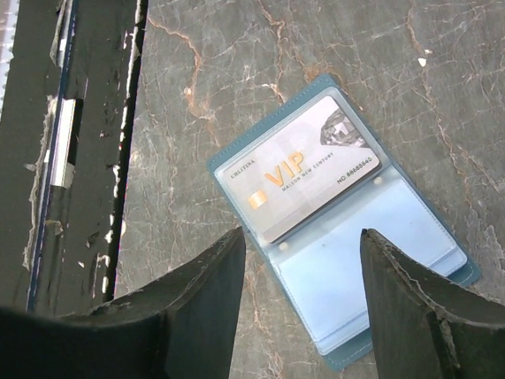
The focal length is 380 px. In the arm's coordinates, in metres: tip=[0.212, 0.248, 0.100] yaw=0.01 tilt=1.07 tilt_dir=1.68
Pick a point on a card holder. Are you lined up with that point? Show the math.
Card holder: pixel (311, 256)
Spot straight below the gripper: (328, 245)
Offset right in the image ≈ -0.010 m
Offset up in the image ≈ -0.006 m
Image right, in the arm's axes = (cos(yaw), sin(yaw)) = (cos(0.01), sin(0.01)) = (1.000, 0.010)
Image up, in the arm's axes = (-sin(yaw), cos(yaw)) = (-0.010, 1.000)
Move = offset right × image right + offset up × image up = -0.010 × (1.000, 0.010) + (-0.006) × (-0.010, 1.000) = (-0.010, -0.006) m
New position = tip + move = (0.212, 0.248) + (-0.010, -0.006) = (0.202, 0.242) m
Distance to move = √((-0.010)² + (-0.006)²) = 0.012 m
Lined up (within 0.02 m)? 0.012 < 0.02, so yes
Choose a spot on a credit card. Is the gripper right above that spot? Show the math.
Credit card: pixel (314, 157)
Spot straight below the gripper: (328, 245)
Offset right in the image ≈ -0.006 m
Offset up in the image ≈ 0.054 m
Image right, in the arm's axes = (cos(yaw), sin(yaw)) = (cos(0.01), sin(0.01)) = (1.000, 0.010)
Image up, in the arm's axes = (-sin(yaw), cos(yaw)) = (-0.010, 1.000)
Move = offset right × image right + offset up × image up = -0.006 × (1.000, 0.010) + 0.054 × (-0.010, 1.000) = (-0.007, 0.054) m
New position = tip + move = (0.212, 0.248) + (-0.007, 0.054) = (0.205, 0.302) m
Distance to move = √((-0.007)² + 0.054²) = 0.054 m
Lined up (within 0.02 m)? 0.054 ≥ 0.02, so no
